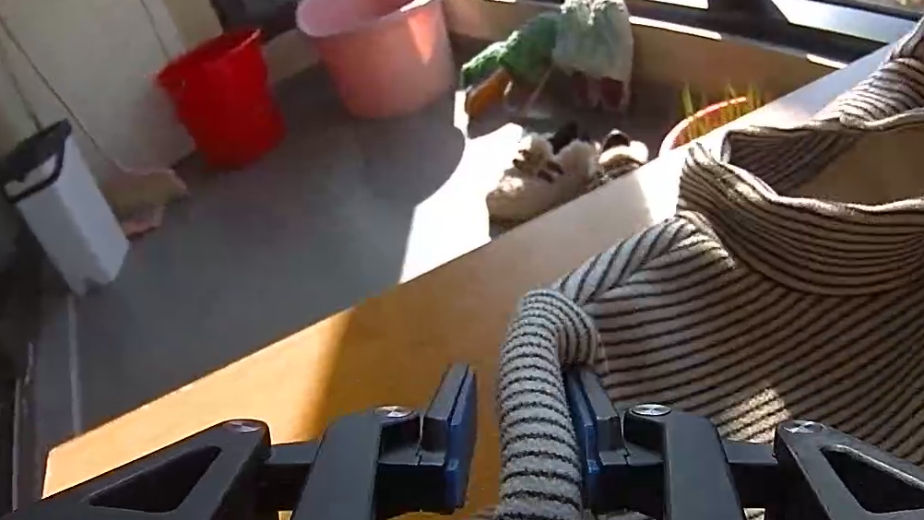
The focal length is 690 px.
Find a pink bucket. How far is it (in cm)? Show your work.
Location: (393, 47)
Edge pixels: (315, 45), (447, 35)
Apparent size = √((447 − 315)² + (45 − 35)²) = 132 px
Real size ≈ 35.3 cm
Depth = focal length × real size / apparent size = 690 × 35.3 / 132 = 184.5 cm
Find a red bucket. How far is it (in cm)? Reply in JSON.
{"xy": [219, 93], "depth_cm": 174.5}
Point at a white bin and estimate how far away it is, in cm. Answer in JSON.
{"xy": [50, 184], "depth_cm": 133.7}
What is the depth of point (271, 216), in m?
1.562
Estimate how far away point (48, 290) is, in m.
1.485
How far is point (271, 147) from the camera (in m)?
1.889
